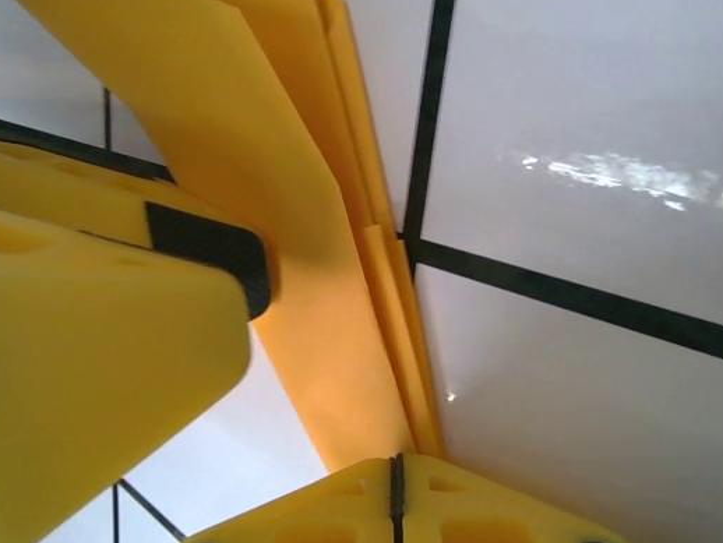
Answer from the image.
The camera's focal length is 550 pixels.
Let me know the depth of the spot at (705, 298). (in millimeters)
64 millimeters
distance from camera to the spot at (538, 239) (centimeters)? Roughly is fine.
8 centimeters
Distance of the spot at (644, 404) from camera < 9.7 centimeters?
Yep
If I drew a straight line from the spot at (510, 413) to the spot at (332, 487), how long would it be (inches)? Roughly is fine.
1 inch
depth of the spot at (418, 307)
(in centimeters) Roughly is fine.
9 centimeters
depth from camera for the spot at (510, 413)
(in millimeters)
83 millimeters
